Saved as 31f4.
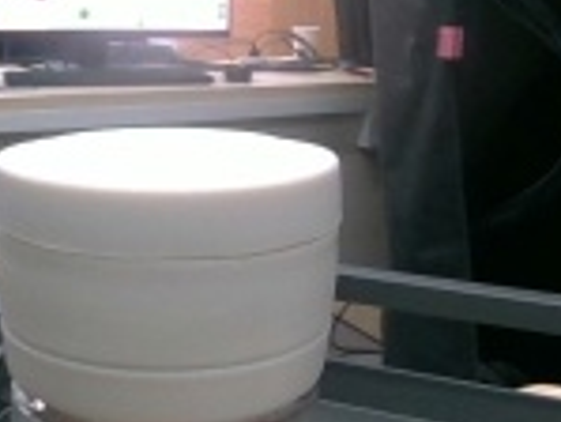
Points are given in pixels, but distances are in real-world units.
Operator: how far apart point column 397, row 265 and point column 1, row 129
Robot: Roughly 0.79 m.
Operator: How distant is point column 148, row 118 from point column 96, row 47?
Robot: Roughly 0.32 m.
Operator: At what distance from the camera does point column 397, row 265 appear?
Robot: Roughly 1.61 m.
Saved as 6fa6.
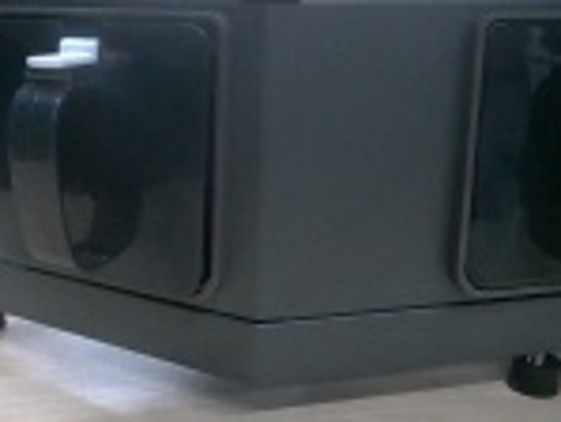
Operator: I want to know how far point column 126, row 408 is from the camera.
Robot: Roughly 0.18 m.
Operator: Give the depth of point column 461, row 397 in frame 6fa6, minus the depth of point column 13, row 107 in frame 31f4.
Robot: -1.26 m.
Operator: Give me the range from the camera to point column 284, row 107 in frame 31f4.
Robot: Roughly 1.78 m.
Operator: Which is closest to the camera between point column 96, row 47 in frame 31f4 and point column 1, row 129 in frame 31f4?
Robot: Point column 1, row 129 in frame 31f4.
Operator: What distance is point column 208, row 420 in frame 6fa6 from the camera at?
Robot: Roughly 0.18 m.
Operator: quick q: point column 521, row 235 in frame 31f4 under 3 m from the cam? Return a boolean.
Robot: True
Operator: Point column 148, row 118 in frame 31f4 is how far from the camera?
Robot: Roughly 1.62 m.
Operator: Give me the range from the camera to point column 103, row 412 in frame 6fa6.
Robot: Roughly 0.18 m.
